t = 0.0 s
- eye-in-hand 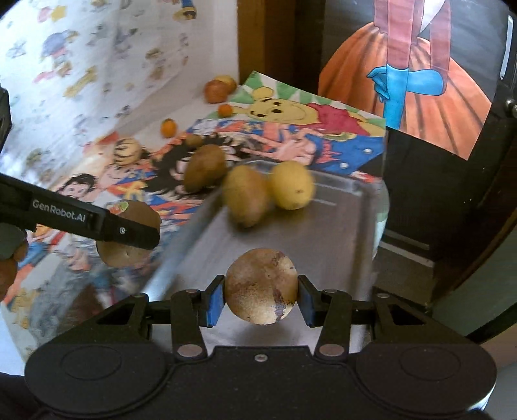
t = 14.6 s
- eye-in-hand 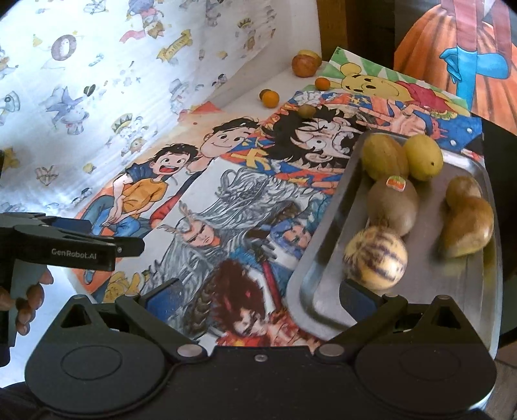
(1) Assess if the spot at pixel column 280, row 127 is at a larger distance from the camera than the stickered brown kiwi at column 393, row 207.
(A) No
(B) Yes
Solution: B
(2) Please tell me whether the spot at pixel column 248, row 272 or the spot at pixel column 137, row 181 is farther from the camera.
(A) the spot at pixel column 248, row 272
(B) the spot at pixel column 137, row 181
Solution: B
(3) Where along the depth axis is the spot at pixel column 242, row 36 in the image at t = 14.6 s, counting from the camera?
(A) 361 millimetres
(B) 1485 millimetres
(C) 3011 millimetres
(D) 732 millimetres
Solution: A
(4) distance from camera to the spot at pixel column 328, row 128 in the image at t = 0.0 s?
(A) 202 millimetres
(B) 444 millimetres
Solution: B
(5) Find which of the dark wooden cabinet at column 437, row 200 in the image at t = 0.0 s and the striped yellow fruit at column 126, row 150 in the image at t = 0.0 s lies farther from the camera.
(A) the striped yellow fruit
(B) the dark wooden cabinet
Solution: B
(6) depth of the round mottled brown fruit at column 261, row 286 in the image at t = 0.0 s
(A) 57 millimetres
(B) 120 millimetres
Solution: B
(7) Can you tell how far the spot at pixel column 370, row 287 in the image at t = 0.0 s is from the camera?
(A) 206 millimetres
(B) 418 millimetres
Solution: A
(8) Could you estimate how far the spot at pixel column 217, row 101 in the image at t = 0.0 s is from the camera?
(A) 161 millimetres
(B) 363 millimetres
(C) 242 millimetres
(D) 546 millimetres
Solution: D
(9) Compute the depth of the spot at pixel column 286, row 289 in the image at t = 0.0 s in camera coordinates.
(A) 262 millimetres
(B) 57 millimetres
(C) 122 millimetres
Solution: C
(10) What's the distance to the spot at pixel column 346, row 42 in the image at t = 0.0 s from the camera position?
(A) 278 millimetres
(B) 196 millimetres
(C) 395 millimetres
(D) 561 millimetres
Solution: D
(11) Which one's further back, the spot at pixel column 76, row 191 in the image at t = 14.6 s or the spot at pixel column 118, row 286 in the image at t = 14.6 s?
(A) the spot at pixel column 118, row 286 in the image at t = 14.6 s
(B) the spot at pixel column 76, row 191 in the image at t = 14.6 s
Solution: B
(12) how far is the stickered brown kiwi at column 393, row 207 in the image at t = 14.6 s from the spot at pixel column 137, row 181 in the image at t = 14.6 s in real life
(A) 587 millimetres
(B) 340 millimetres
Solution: B
